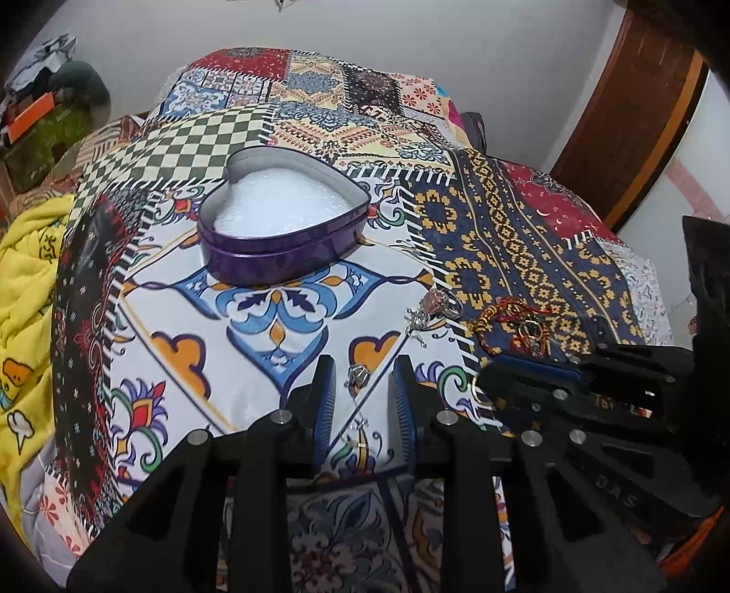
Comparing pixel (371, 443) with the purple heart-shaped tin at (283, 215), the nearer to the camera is pixel (371, 443).
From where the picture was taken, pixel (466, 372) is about fourteen centimetres away.
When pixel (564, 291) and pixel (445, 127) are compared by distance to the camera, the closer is pixel (564, 291).
